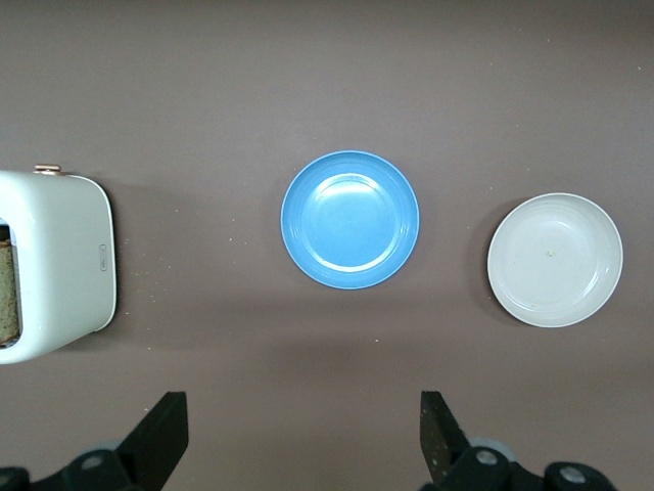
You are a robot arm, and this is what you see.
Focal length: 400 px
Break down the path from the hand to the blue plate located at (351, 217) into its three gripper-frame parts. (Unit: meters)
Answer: Right 0.040 m, then up 0.073 m, then forward 0.429 m.
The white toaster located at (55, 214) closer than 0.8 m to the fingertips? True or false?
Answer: True.
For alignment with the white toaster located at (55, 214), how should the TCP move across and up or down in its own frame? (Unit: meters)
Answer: Left 0.316 m, then up 0.078 m.
